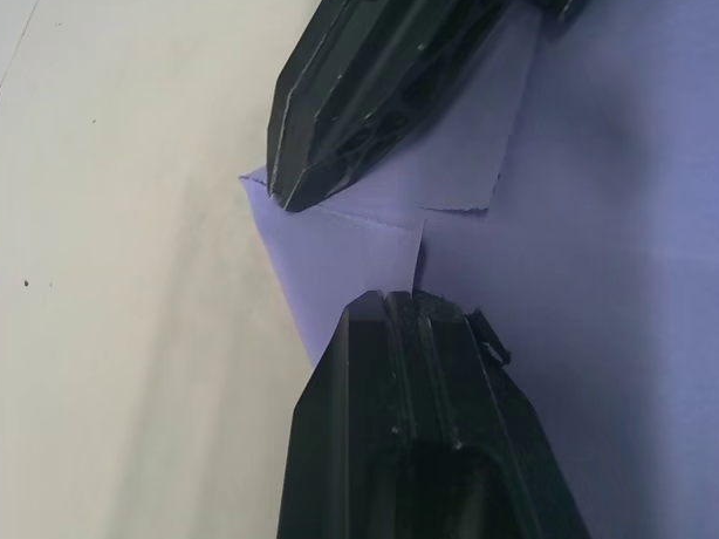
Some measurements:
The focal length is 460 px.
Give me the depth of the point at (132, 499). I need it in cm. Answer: Roughly 11.6 centimetres
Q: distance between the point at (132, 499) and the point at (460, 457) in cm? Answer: Roughly 9.9 centimetres
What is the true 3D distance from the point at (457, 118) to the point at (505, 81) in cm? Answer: Roughly 1.2 centimetres
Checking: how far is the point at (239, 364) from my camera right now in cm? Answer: Roughly 11.2 centimetres
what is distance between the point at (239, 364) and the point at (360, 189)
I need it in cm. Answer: Roughly 5.1 centimetres
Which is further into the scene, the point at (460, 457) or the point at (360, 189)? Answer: The point at (360, 189)
